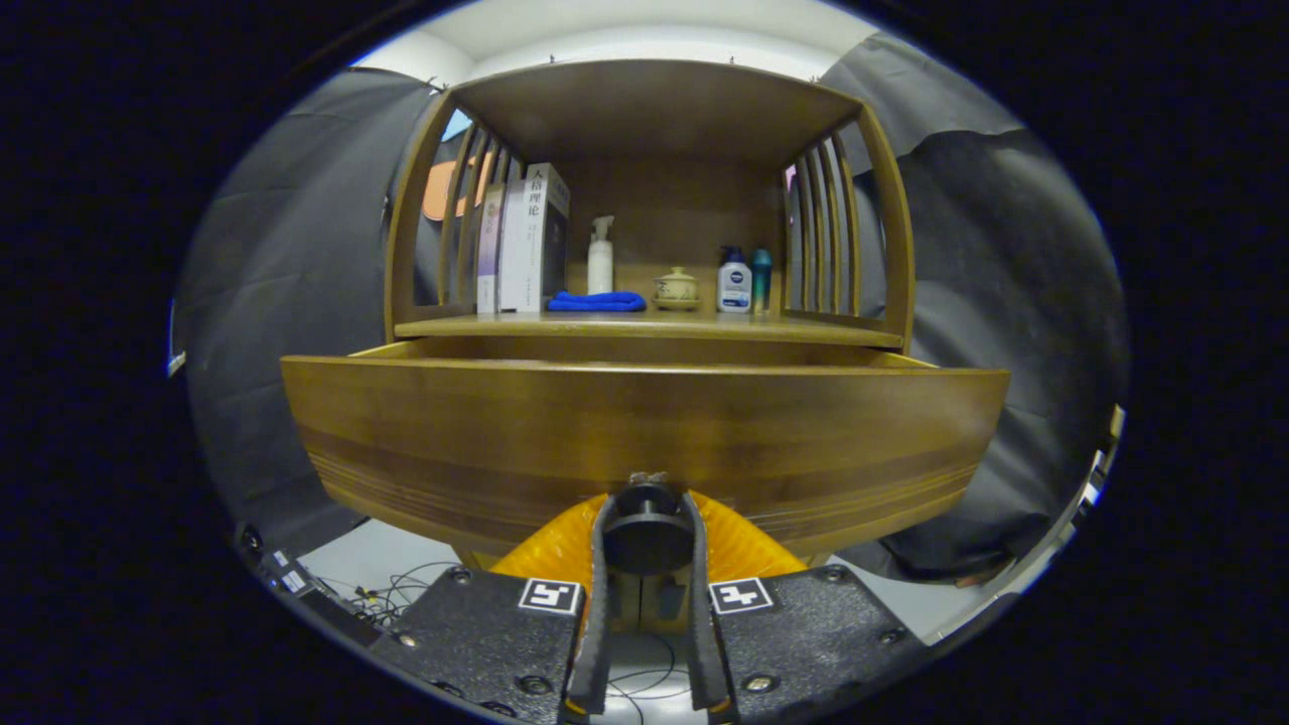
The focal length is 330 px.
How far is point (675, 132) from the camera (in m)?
0.40
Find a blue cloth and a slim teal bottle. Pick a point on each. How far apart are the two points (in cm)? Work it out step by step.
Blue cloth: at (615, 300), depth ≈ 45.2 cm
Slim teal bottle: at (762, 265), depth ≈ 54.6 cm
Difference across the image ≈ 27.6 cm
Depth difference = 54.6 − 45.2 = 9.4 cm
Total distance = √(difference across the image² + depth difference²) = √(27.6² + 9.4²) = 29.2 cm
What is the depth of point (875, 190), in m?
0.71
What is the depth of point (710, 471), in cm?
14.7
